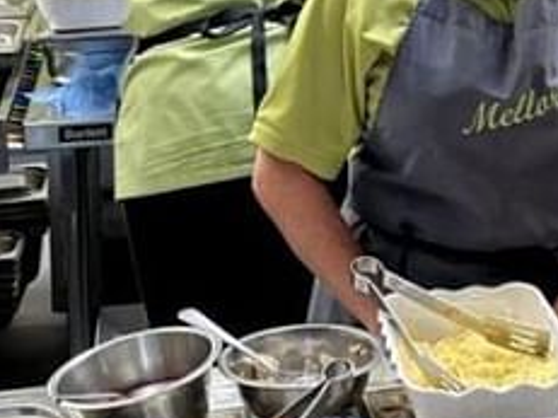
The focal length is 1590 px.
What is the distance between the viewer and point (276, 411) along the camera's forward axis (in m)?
1.33

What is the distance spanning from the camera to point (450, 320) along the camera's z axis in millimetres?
1488

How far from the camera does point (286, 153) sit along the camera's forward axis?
1.69m

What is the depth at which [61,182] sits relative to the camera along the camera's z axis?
9.86ft

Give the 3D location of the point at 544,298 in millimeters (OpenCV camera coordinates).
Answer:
(264, 89, 1567)

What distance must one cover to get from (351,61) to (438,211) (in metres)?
0.19

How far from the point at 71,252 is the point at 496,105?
151cm

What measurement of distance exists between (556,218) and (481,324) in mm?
254

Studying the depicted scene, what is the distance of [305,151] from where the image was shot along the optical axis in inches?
66.6

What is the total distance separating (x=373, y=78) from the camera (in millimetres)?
1677

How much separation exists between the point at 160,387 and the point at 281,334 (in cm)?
17

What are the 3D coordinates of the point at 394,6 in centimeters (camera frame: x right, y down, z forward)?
(12, -21, 166)

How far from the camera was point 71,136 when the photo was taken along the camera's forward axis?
8.54ft

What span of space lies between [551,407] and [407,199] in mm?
433

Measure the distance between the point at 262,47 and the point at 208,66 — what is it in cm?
9

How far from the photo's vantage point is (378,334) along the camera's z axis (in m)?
1.53

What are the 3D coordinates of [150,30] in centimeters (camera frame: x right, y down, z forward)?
(-20, -28, 245)

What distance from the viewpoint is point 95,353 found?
1.41 meters
